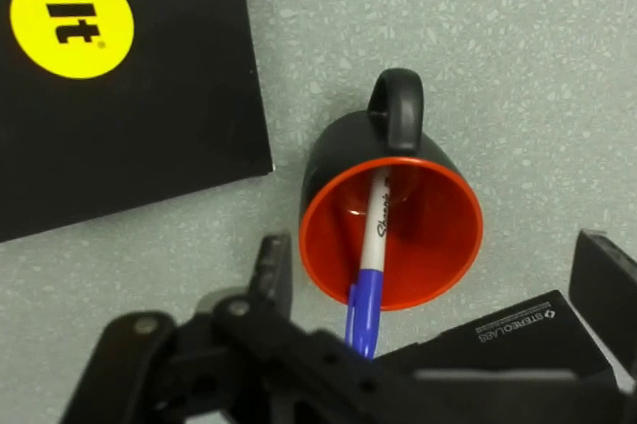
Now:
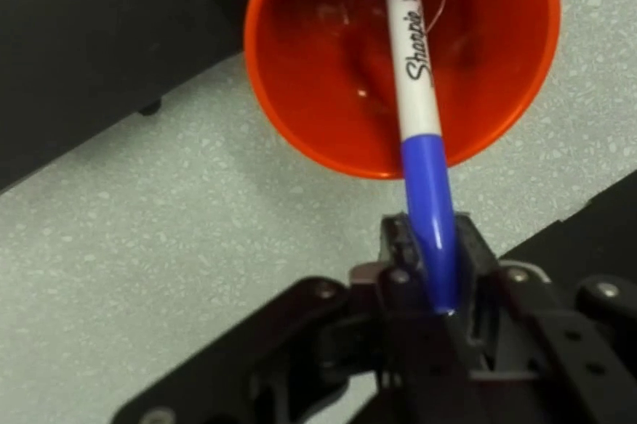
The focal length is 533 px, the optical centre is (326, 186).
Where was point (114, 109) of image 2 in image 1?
[140, 198]
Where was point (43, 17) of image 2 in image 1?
[120, 130]
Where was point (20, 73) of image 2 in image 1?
[87, 161]
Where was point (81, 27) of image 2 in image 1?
[142, 143]
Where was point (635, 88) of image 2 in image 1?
[484, 267]
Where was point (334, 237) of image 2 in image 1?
hidden
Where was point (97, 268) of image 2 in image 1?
[51, 297]
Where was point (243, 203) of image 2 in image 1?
[193, 275]
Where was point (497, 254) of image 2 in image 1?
[369, 357]
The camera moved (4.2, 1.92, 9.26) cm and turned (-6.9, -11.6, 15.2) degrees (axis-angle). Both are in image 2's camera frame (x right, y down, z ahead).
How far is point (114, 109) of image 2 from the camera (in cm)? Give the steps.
Match in image 1: (140, 198)
Lens distortion: small
Corrected for the turn = (140, 198) rotated by (6.9, 11.6, -15.2) degrees = (254, 167)
Disparity in x = 254 - 114 = 140 px
Pixels from centre = 254 - 326 = -72 px
Depth = (focal length * move right - pixels from centre * move ahead) / disparity = (533 * 4.2 - (-72) * 9.26) / 140 = (2238.6 - (-666.72)) / 140 = 2905.32 / 140 = 20.8 cm
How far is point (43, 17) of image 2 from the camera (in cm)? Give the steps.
Match in image 1: (120, 130)
Lens distortion: small
Corrected for the turn = (120, 130) rotated by (6.9, 11.6, -15.2) degrees = (218, 110)
Disparity in x = 218 - 43 = 175 px
Pixels from centre = 218 - 326 = -108 px
Depth = (focal length * move right - pixels from centre * move ahead) / disparity = (533 * 4.2 - (-108) * 9.26) / 175 = (2238.6 - (-1000.08)) / 175 = 3238.68 / 175 = 18.5 cm
